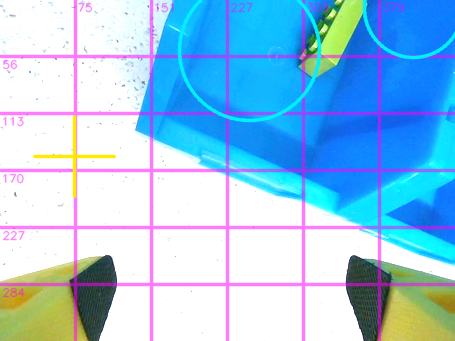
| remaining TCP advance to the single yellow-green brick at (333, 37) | 176 mm |
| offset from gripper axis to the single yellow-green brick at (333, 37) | 80 mm right, then 68 mm up |
